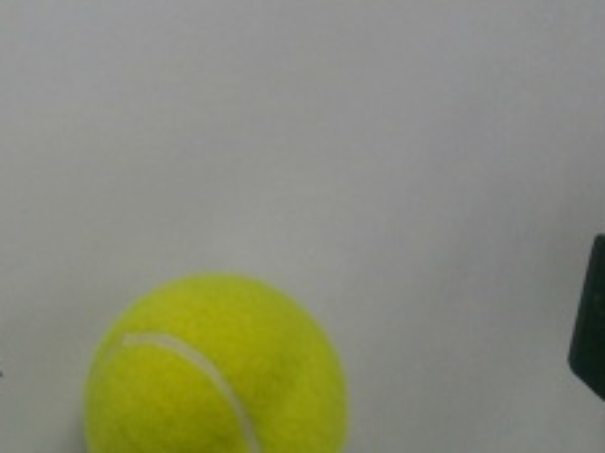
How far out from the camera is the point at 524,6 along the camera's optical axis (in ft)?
1.073

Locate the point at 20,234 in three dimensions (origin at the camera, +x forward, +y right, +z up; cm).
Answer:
(18.2, -9.2, -0.3)

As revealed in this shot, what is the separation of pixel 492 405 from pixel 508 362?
0.019 metres

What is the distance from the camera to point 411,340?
0.720ft

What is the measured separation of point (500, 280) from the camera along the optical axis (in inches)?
9.68

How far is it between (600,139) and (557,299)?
0.312 feet

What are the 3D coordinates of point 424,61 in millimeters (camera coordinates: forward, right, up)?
(284, 55, 76)

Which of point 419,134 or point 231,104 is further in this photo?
point 419,134

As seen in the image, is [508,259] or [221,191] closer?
[221,191]

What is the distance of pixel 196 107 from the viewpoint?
229 millimetres

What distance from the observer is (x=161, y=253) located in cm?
19.8

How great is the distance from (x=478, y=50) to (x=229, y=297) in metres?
0.218

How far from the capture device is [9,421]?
0.158 m

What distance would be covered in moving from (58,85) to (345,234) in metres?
0.122

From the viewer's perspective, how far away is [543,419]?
0.225 m

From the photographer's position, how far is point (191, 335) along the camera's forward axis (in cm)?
12.6

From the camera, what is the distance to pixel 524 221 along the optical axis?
264 mm

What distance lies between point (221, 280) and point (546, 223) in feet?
0.577

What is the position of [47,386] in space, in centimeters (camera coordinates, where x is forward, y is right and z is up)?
(16.6, -7.6, -4.8)

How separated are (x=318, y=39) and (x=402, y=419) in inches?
6.43

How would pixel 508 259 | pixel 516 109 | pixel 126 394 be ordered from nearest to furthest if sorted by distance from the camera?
pixel 126 394
pixel 508 259
pixel 516 109

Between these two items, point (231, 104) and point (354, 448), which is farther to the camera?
point (231, 104)

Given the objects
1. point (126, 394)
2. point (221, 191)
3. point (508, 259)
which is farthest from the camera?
point (508, 259)
